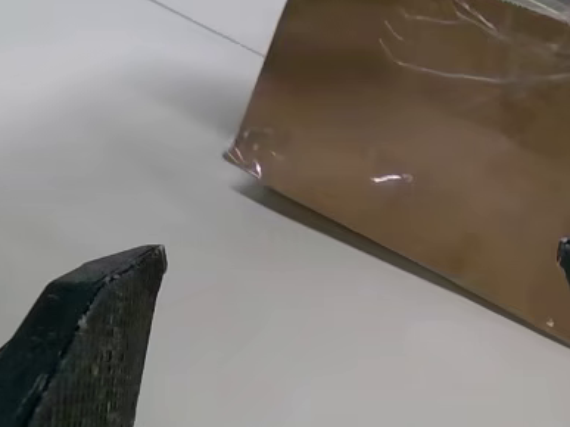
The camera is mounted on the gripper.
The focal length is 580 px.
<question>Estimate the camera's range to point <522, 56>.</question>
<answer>24.4 centimeters</answer>
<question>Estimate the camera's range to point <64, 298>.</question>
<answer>7.5 centimeters</answer>
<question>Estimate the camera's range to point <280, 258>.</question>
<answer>28.5 centimeters</answer>
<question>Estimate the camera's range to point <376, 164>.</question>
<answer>28.1 centimeters</answer>
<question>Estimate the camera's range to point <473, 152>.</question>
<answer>26.1 centimeters</answer>
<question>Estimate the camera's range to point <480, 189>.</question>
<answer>26.2 centimeters</answer>
